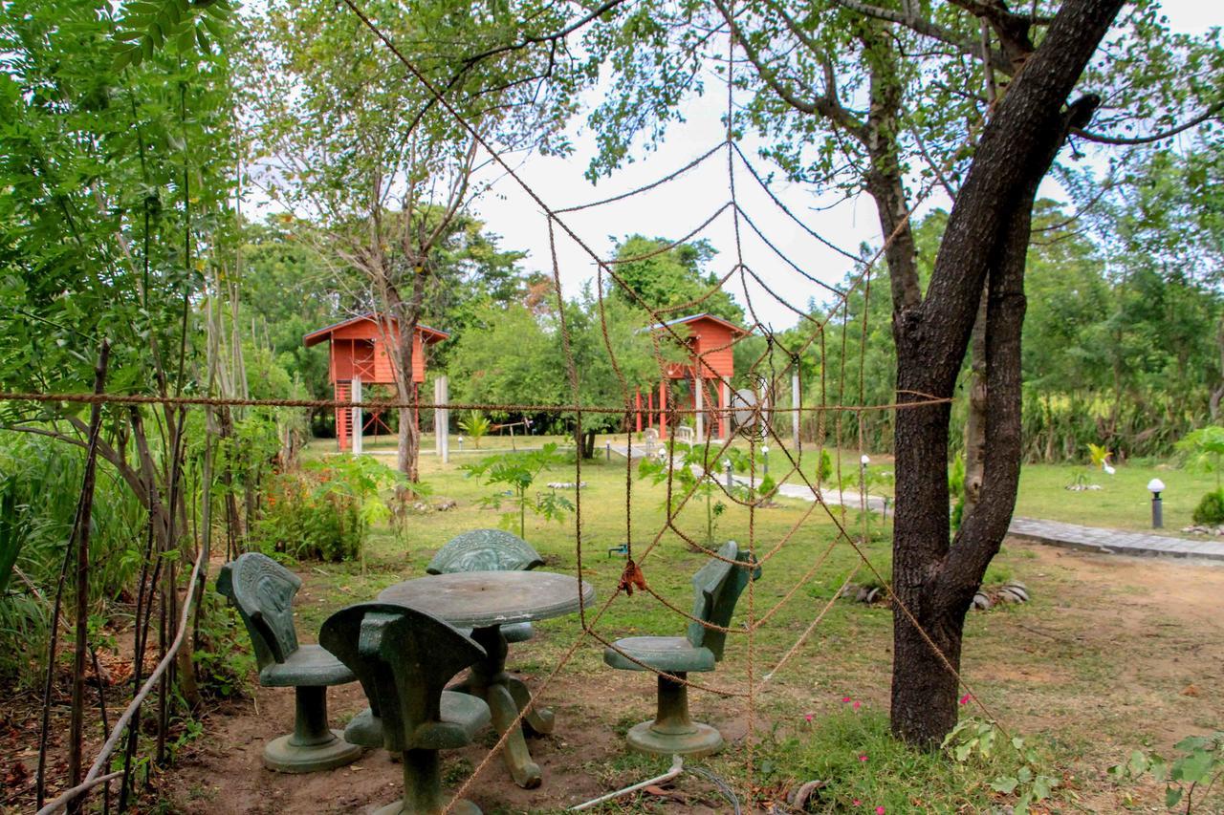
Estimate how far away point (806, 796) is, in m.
2.887
